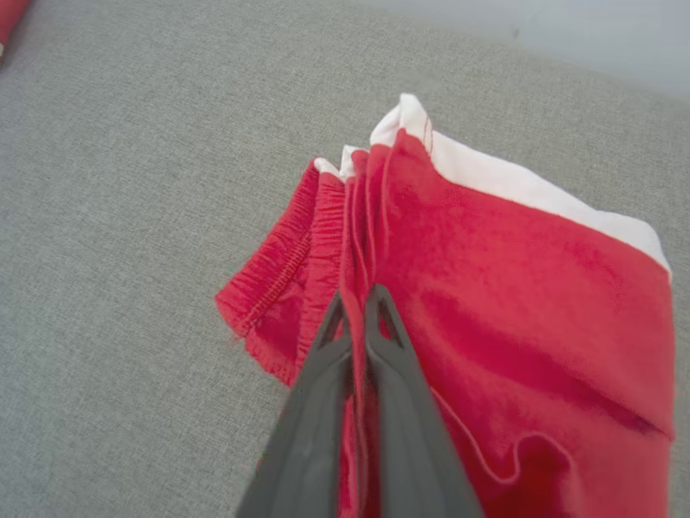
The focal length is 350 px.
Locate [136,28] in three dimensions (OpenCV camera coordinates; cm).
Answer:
(-14.3, -15.9, 26.0)

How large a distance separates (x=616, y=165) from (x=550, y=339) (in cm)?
12.2

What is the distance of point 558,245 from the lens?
0.15m

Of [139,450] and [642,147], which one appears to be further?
[642,147]

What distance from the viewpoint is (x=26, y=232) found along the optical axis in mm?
210

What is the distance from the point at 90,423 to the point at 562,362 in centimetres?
21.8

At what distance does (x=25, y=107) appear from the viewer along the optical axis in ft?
0.80

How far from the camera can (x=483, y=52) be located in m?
0.23

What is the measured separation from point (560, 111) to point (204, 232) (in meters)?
0.21

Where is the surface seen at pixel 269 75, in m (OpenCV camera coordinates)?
(-0.046, -0.113, 0.229)

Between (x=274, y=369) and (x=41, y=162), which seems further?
(x=41, y=162)

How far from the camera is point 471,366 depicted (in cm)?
13.0

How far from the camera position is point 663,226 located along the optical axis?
16.9cm

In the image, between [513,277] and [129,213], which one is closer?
[513,277]

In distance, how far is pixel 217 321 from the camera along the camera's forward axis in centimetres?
17.7

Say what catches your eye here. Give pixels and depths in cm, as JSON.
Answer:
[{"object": "elastic waistband", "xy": [272, 280], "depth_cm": 15.3}]

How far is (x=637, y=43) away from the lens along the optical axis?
30.7cm

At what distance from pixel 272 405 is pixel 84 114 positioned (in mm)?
216
